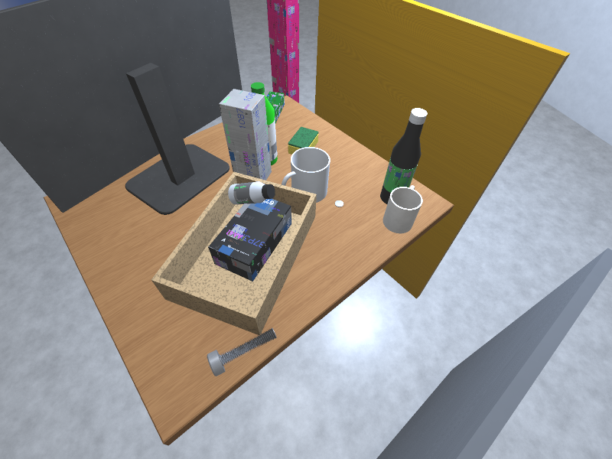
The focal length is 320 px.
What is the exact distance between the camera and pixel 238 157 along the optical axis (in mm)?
757

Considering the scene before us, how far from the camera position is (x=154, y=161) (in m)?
0.87

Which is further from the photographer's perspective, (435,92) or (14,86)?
(435,92)

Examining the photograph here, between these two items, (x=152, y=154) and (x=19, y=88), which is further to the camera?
(x=152, y=154)

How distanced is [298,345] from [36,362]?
3.144ft

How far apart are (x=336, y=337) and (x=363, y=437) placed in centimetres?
33.3

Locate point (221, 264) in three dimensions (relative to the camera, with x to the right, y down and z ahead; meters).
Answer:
(-0.170, 0.070, 0.651)

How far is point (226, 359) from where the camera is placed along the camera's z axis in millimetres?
528

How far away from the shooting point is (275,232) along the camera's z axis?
659mm

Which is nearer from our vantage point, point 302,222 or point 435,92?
point 302,222

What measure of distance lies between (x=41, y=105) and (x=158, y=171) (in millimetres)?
321

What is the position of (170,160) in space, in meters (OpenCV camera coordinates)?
(-0.311, -0.159, 0.746)

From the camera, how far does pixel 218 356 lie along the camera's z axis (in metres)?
0.52

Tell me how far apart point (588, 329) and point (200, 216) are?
5.054ft

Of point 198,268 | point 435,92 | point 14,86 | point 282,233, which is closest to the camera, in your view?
point 14,86

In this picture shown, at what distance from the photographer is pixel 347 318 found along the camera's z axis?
130.4 cm

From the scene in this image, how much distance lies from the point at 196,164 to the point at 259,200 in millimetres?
284

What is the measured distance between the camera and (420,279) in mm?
1274

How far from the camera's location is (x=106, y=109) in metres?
0.60

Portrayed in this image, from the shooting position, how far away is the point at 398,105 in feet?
3.08

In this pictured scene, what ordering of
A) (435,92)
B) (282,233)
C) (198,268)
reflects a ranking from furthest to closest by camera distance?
(435,92), (282,233), (198,268)

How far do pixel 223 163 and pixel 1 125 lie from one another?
1.441 feet

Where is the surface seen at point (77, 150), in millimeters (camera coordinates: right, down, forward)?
(-419, -145, 595)
